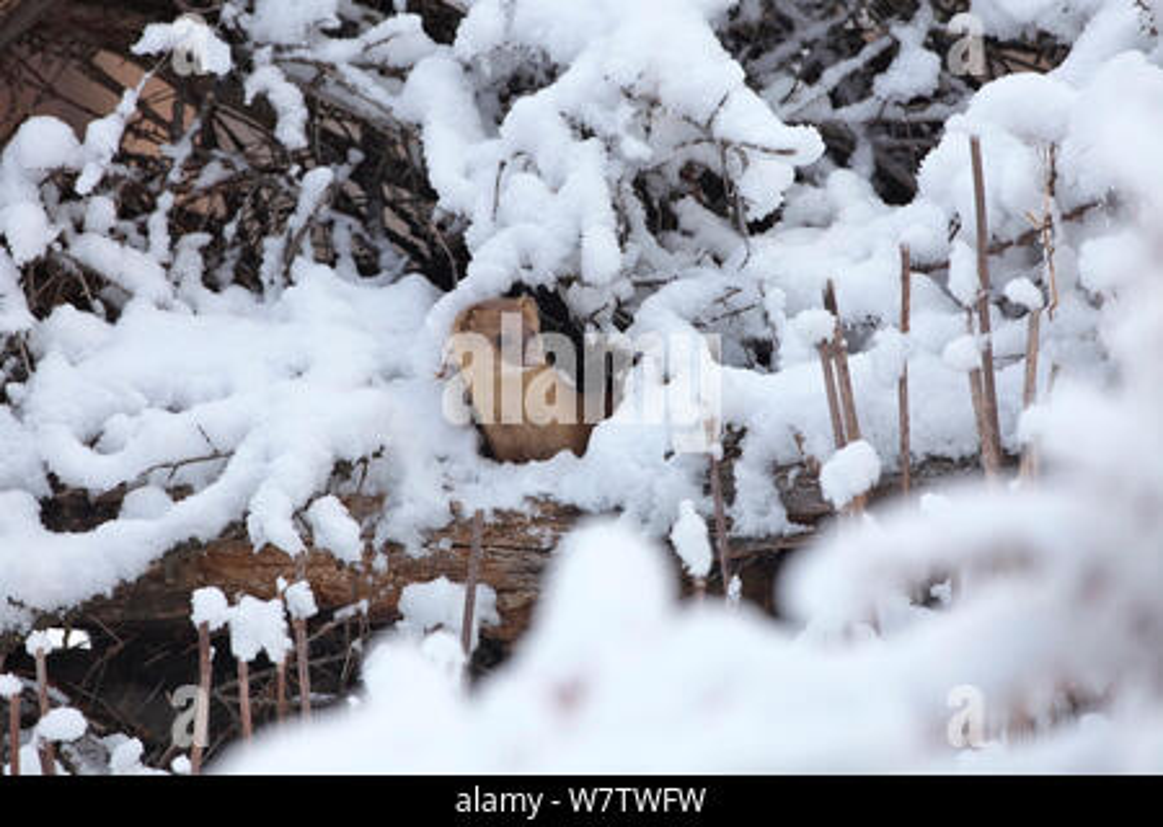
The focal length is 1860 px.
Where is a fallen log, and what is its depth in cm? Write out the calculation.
Pixel: (445, 556)
Opposite edges: (73, 618), (965, 471)
Apparent size = √((965 - 73)² + (618 - 471)²) = 904 px
Actual size ≈ 59.2 cm
Depth = focal length · actual size / apparent size = 1860 · 59.2 / 904 = 121.8 cm
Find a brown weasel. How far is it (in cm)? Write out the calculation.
Pixel: (515, 383)
Opposite edges: (474, 306), (554, 453)
Apparent size = √((554 - 474)² + (453 - 306)²) = 167 px
Actual size ≈ 10.8 cm
Depth = focal length · actual size / apparent size = 1860 · 10.8 / 167 = 120.3 cm
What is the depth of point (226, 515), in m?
1.18
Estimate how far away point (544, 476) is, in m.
1.20
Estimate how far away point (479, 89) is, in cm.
137.9
